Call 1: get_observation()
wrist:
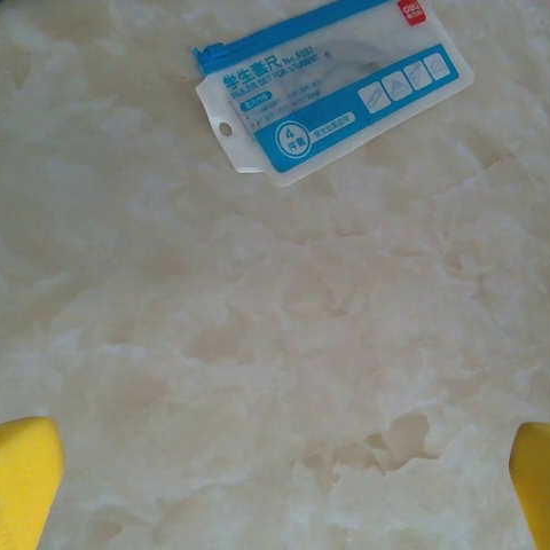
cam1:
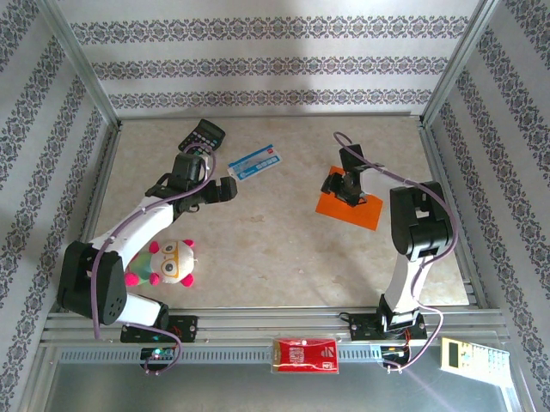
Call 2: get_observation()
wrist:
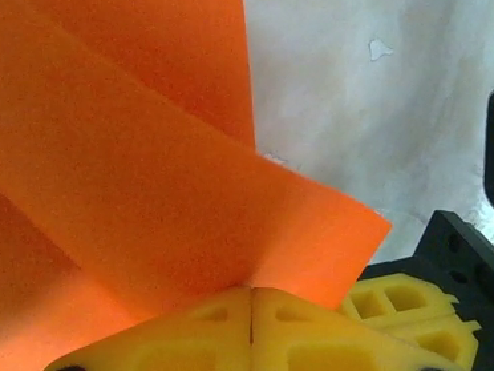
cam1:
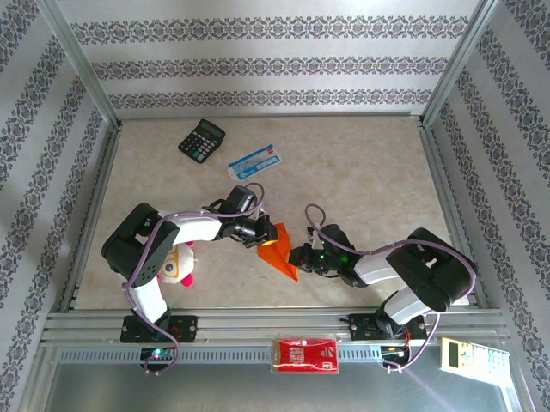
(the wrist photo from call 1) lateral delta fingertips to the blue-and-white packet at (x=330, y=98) Right 25 mm
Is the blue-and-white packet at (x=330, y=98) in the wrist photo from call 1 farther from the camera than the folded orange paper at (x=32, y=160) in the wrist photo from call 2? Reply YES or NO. YES
